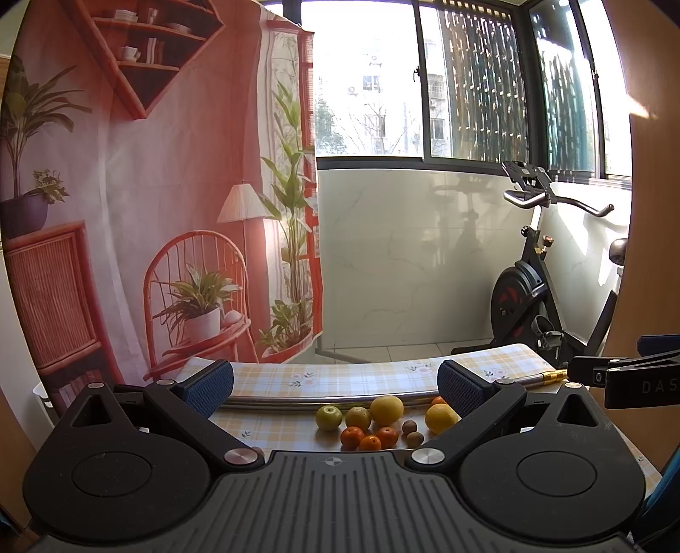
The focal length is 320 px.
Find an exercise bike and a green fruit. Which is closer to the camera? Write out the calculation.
Exercise bike: at (525, 309), depth ≈ 123.1 cm
Green fruit: at (329, 417), depth ≈ 52.4 cm
Comparison: 52.4 < 123.1
Closer to the camera: green fruit
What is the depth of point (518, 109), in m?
1.513
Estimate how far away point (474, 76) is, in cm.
147.7
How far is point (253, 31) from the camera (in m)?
0.828
